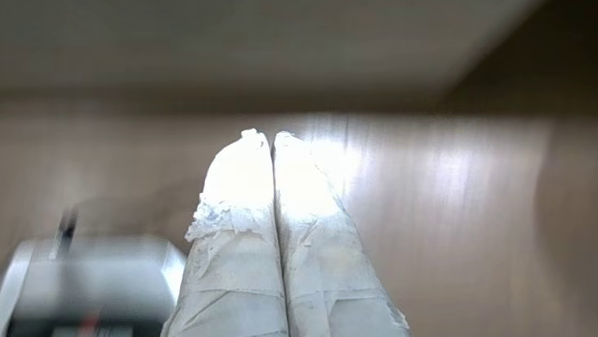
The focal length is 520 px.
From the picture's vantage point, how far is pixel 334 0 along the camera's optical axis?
55.7 cm

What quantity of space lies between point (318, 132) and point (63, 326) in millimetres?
577

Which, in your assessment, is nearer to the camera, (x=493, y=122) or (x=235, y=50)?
(x=235, y=50)

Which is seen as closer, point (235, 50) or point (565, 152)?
point (235, 50)

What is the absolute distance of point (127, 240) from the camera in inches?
39.54

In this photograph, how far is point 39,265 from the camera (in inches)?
29.88

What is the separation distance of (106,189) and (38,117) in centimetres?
22.2

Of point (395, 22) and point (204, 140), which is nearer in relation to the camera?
point (395, 22)

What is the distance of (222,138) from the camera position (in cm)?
103.0

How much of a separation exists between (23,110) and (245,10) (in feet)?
2.32

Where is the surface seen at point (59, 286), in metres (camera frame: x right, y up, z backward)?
(-0.370, -0.182, -0.753)

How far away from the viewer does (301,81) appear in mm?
892

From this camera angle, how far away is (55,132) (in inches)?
40.83

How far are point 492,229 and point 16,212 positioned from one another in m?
0.94

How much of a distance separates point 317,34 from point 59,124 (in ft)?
2.14

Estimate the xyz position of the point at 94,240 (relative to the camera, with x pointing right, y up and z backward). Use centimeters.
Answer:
(-41.6, -14.5, -100.7)

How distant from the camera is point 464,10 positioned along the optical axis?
0.60m

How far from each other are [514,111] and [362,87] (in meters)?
0.30

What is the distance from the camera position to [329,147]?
3.362 feet

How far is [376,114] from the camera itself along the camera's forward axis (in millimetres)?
1031

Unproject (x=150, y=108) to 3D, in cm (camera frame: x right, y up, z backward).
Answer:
(-30.5, 12.4, -104.0)
